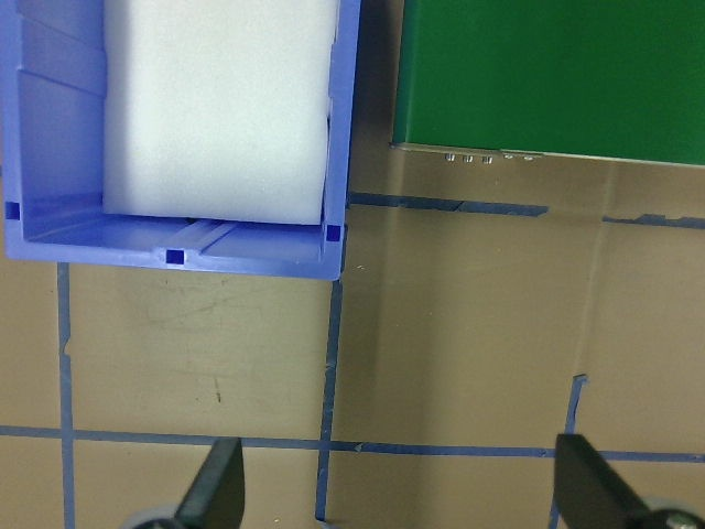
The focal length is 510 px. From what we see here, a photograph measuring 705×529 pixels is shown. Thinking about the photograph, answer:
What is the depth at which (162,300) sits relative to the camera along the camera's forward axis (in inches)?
18.02

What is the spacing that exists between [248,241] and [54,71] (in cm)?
16.1

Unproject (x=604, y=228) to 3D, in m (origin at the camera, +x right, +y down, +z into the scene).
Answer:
(0.224, -0.033, 0.462)

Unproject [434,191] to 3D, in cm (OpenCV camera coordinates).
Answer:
(6.8, -6.5, 44.9)

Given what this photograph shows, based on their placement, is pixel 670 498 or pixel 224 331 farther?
pixel 670 498

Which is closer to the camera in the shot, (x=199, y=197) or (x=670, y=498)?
(x=199, y=197)

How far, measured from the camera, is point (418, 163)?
1.454 feet

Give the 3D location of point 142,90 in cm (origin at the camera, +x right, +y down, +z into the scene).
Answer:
(-16.4, -13.4, 39.0)

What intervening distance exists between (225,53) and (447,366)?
1.087 feet

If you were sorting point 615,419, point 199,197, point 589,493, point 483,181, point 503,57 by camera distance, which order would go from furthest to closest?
point 615,419
point 483,181
point 199,197
point 503,57
point 589,493

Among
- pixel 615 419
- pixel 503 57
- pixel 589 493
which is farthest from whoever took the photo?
pixel 615 419

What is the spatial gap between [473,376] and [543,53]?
285mm

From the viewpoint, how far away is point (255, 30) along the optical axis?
387 millimetres

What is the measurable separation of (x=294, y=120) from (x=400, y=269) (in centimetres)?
15.9

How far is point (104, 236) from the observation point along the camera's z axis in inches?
13.57

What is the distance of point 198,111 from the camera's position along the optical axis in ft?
1.30

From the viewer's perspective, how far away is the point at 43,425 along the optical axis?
477 millimetres

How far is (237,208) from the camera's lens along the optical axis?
1.343ft

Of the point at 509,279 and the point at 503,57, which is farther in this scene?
the point at 509,279

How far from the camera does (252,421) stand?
19.09 inches

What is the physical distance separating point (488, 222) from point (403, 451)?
9.27 inches

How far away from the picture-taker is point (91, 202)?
0.38 m

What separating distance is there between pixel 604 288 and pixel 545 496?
0.722 ft
